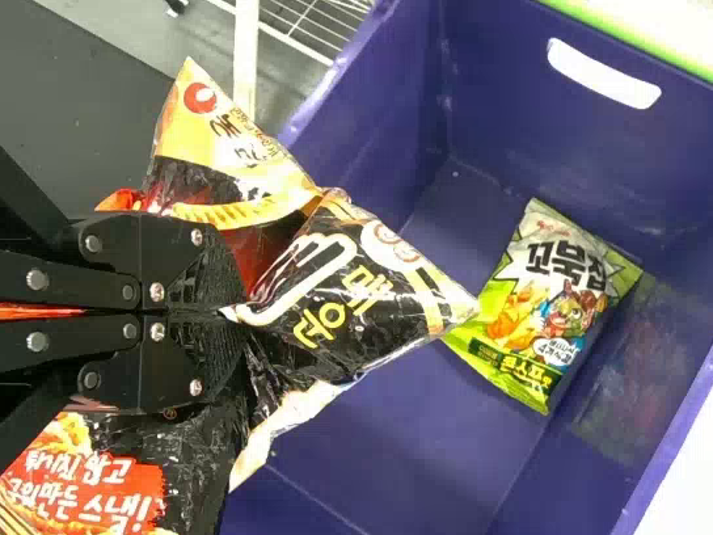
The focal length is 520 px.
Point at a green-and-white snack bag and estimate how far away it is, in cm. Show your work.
Pixel: (552, 303)
Edge pixels: (488, 380), (589, 233)
Size in pixels = √((589 − 488)² + (380 − 233)²) = 178 px
Actual size ≈ 12.6 cm
Distance = focal length × actual size / size in pixels = 520 × 12.6 / 178 = 36.8 cm
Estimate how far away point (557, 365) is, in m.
0.348
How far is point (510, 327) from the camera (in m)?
0.351
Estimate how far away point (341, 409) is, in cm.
36.6
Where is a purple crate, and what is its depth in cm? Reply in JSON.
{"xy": [513, 108], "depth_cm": 31.5}
